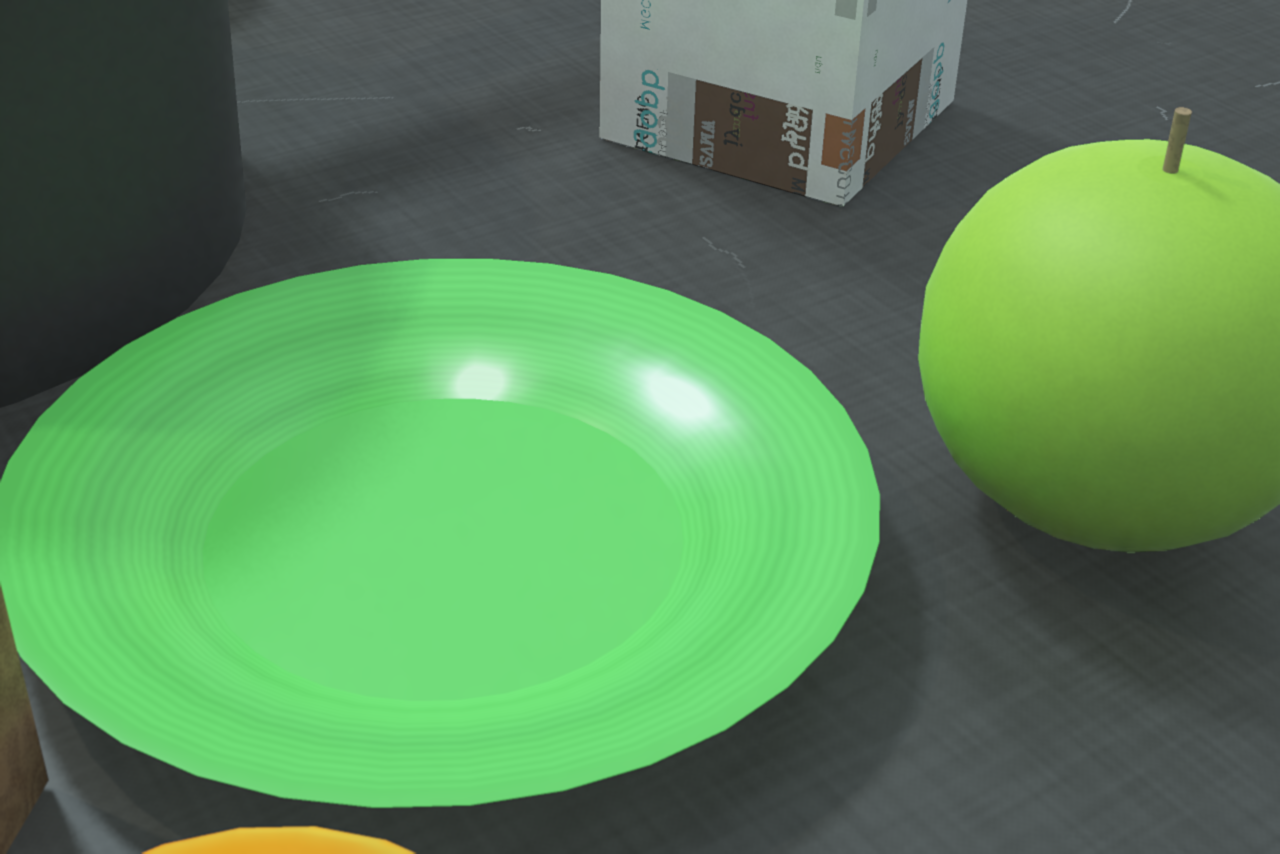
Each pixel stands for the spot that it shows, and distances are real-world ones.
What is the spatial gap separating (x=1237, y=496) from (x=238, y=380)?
0.568 feet

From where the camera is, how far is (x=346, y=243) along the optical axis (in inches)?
15.09

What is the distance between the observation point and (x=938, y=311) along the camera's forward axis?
0.289 metres

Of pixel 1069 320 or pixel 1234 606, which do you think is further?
pixel 1234 606

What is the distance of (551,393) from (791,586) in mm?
75

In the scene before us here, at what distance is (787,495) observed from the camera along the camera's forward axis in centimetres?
29.4

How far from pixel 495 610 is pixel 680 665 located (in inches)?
1.41

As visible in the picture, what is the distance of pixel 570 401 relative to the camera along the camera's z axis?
32.6 cm

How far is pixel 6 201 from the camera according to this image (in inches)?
12.21

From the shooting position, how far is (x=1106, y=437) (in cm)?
26.7

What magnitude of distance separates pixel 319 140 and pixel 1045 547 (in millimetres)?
210

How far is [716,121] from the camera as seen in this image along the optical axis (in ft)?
1.334

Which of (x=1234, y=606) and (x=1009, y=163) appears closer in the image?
(x=1234, y=606)

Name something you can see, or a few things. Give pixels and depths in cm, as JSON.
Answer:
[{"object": "plate", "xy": [434, 532], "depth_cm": 29.7}]

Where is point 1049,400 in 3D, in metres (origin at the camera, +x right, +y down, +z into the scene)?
(0.063, -0.004, 0.269)

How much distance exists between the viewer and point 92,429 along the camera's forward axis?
0.301 m

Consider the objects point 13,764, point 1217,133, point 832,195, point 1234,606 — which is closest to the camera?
point 13,764

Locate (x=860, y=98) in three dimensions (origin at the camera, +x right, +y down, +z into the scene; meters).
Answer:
(0.049, -0.072, 0.389)
